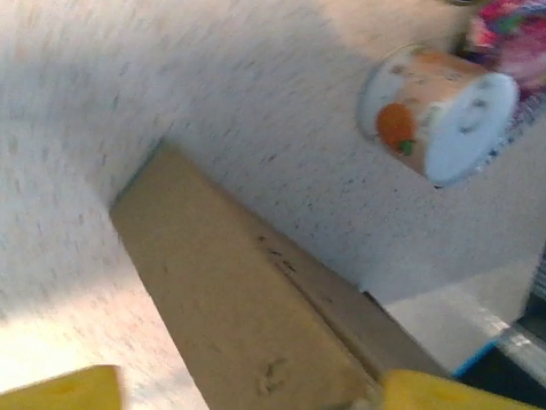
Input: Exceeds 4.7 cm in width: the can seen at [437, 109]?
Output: yes
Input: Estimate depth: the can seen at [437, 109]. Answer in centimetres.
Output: About 25.2 cm from the camera.
